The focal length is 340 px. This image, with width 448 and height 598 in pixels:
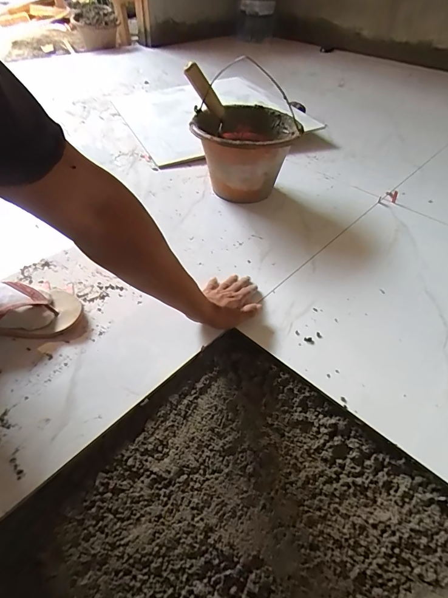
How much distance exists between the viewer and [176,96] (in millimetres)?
1435

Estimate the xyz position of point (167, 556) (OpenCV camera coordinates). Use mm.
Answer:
(-63, 288, 383)

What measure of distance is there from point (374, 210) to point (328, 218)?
0.15 m

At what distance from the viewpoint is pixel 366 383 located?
516 mm

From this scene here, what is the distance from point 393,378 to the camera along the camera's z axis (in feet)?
1.72

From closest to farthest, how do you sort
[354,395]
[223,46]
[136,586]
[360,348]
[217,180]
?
[136,586]
[354,395]
[360,348]
[217,180]
[223,46]

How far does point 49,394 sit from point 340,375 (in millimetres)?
427

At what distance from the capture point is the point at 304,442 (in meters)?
0.48

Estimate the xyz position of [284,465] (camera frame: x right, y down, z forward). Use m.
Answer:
(0.080, 0.221, 0.454)

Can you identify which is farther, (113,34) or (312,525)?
(113,34)

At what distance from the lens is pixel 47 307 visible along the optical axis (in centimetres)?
56.2

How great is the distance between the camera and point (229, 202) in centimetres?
88.6

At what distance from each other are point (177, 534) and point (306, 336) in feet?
1.10

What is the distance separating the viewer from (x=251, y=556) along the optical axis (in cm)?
38.7

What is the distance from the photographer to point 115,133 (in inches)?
48.88

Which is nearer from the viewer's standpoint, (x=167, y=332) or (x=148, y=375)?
(x=148, y=375)

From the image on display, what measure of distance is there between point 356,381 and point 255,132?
0.71 meters

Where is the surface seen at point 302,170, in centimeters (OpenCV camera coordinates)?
(23.9, -39.1, 104.5)

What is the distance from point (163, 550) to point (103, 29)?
278.6cm

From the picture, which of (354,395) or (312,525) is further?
(354,395)

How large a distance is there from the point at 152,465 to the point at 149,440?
32mm

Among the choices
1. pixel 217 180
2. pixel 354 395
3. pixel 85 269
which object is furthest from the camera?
pixel 217 180

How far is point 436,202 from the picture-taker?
3.032 feet
